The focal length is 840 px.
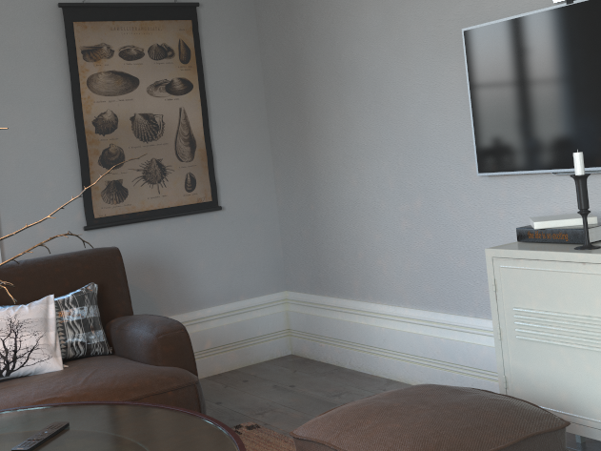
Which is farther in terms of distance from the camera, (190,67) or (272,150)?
(272,150)

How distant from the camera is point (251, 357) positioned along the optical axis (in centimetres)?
473

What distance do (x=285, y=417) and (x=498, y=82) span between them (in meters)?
1.69

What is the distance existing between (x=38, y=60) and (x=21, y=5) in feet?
0.91

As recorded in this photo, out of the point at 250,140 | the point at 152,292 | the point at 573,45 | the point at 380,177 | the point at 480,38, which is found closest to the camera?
the point at 573,45

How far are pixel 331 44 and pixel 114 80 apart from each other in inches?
44.1

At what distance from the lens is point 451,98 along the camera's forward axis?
3.62m

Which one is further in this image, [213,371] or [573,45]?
[213,371]

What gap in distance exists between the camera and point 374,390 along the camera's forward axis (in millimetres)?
4023

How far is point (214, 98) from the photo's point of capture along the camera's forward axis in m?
4.61

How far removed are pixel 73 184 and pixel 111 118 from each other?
39 cm

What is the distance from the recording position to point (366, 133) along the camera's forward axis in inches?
162

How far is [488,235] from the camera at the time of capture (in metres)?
3.58

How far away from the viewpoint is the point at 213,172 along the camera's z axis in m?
4.58

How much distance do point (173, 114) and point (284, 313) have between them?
130cm

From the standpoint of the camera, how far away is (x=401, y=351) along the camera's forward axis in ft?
13.4

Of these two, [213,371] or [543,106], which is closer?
[543,106]

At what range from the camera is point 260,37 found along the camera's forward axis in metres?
4.75

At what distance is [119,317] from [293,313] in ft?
4.53

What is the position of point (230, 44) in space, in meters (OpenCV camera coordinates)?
(-0.39, -1.01, 4.66)

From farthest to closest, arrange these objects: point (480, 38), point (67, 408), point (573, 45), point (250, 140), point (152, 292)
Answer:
point (250, 140)
point (152, 292)
point (480, 38)
point (573, 45)
point (67, 408)

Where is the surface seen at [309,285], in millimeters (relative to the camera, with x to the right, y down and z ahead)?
(45, 330, 4711)

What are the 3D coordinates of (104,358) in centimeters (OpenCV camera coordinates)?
(-76, 52, 329)
